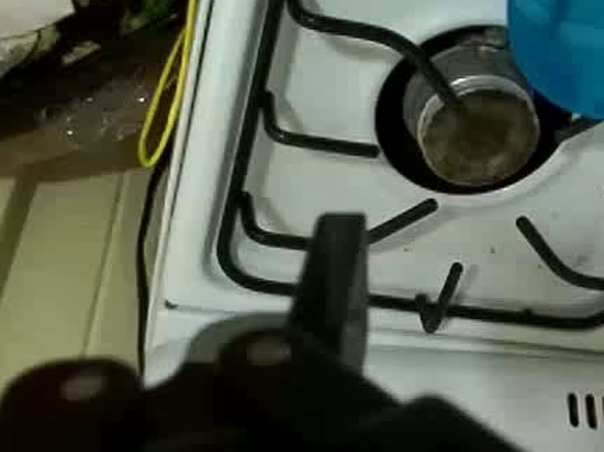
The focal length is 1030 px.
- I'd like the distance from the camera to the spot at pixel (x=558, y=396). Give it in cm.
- About 57.0cm.
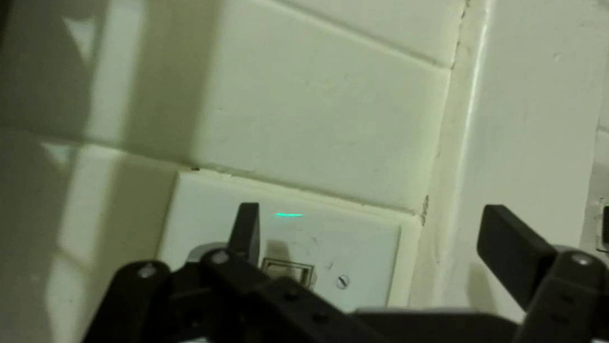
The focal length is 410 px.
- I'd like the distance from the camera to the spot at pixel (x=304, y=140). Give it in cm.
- About 19.6cm.
